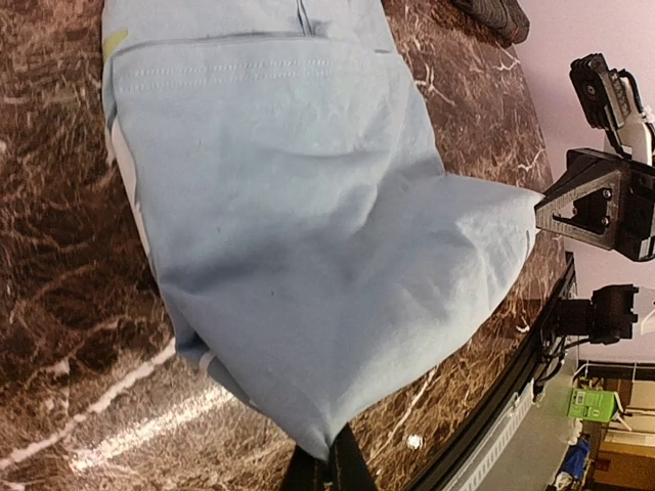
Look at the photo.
> depth of the spot at <263, 71>
Measure in mm.
173
> What's the straight distance from the spot at <96, 258> over to the spot at <559, 72>? Measure in mm.
784
> How far does the spot at <96, 258> lie from the point of view of this shot? Measure in mm.
136
